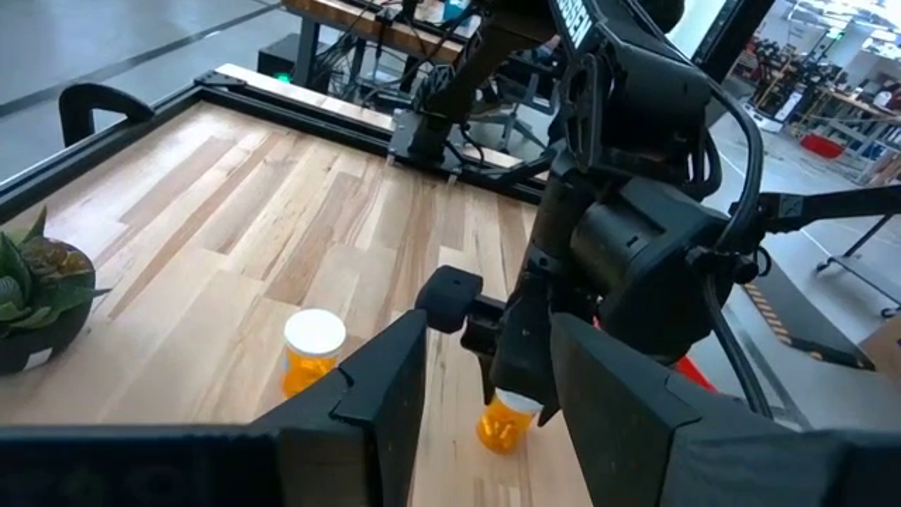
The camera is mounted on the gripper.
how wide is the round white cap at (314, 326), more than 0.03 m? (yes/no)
yes

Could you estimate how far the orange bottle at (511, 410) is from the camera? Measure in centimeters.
The camera is 36.4 cm from the orange bottle at (511, 410).

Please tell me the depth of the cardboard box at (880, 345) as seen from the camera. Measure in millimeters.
2714 mm, roughly.

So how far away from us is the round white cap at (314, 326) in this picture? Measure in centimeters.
Its depth is about 35.0 cm.

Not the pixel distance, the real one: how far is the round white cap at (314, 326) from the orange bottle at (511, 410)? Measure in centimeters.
Roughly 16.9 cm in a straight line.

